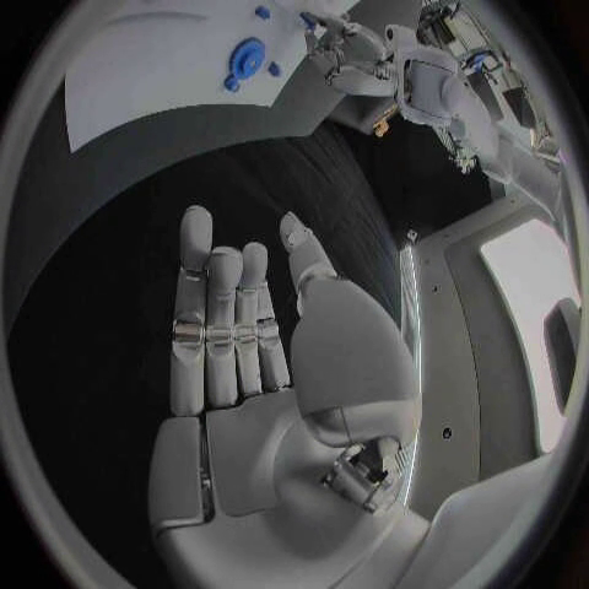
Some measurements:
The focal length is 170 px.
Operator: How far back is the spot at pixel column 417, row 268 relative to the spot at pixel column 247, row 201, as seen by the camera (feet)?
Robot: 4.7
Operator: how far away is the spot at pixel column 404, row 302 from the camera in this shot
I need it in feet.
Robot: 6.3
Operator: Determine the distance from the spot at pixel column 417, row 268 to the spot at pixel column 395, row 201. I need it in feet.
Robot: 2.9
